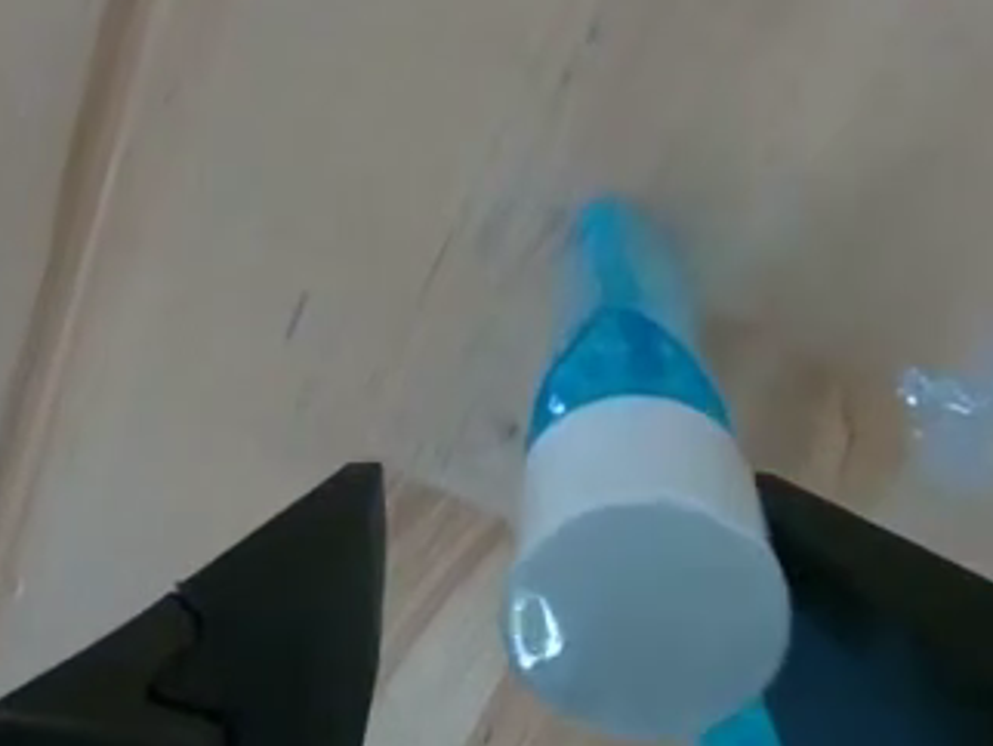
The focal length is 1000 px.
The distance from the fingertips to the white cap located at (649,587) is 0.034 meters.
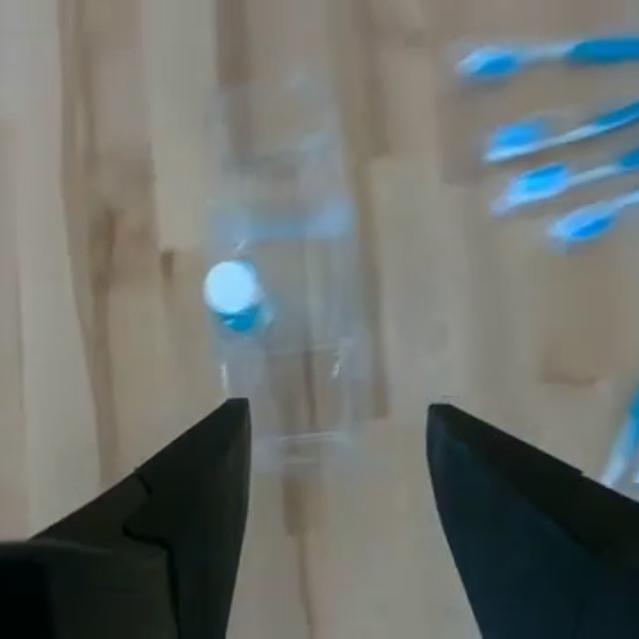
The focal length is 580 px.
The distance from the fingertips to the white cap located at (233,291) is 0.229 meters.
